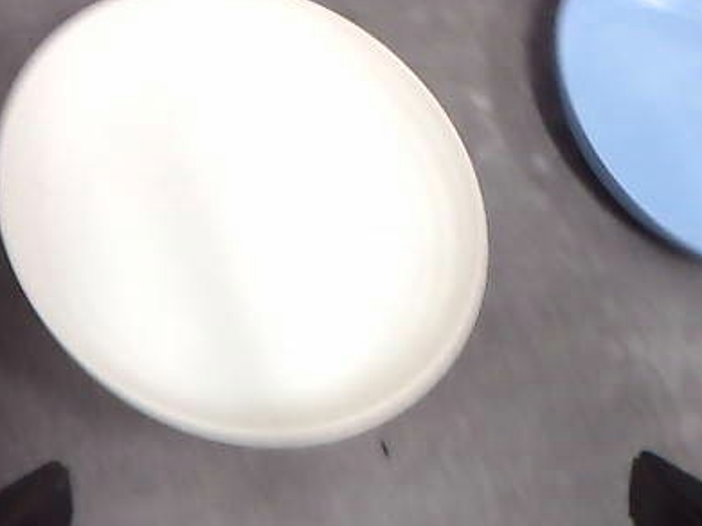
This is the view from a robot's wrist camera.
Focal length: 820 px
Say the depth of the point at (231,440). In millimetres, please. 296
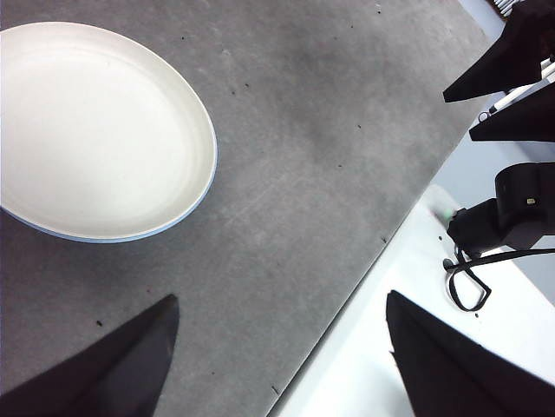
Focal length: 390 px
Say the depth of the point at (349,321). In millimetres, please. 411
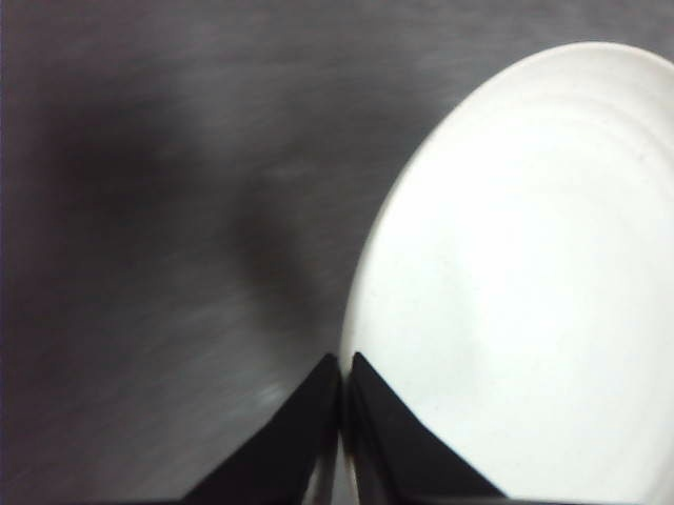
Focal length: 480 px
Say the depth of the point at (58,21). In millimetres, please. 285
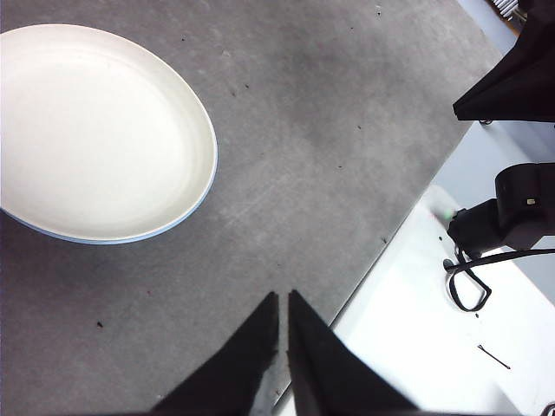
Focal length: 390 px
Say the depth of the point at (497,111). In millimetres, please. 319
